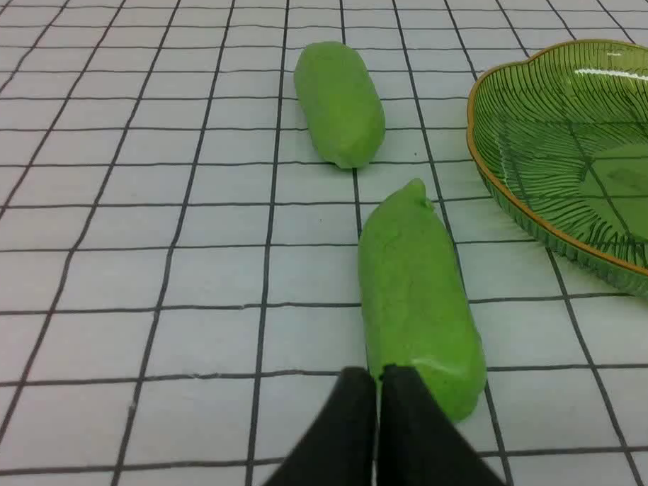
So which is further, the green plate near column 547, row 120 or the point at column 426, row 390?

green plate near column 547, row 120

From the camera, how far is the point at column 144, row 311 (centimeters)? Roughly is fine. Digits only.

30

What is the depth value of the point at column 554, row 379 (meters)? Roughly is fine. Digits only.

0.27

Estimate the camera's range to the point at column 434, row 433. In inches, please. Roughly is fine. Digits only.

3

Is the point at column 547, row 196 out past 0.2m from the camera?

Yes.

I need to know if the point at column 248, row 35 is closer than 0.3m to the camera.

No.

